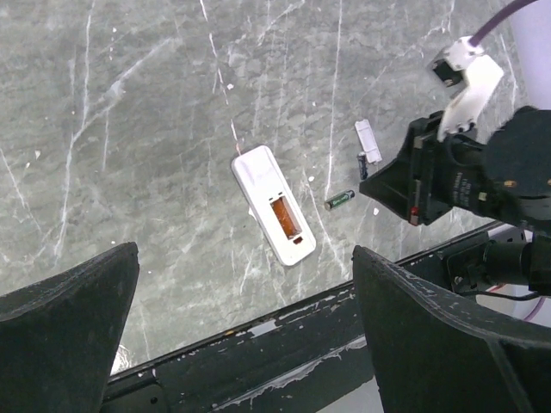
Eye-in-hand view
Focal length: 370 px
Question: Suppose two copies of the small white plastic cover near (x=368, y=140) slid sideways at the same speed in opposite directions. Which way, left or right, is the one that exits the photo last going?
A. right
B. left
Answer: B

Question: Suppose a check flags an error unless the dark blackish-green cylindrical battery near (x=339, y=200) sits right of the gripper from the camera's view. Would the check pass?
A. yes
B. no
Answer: A

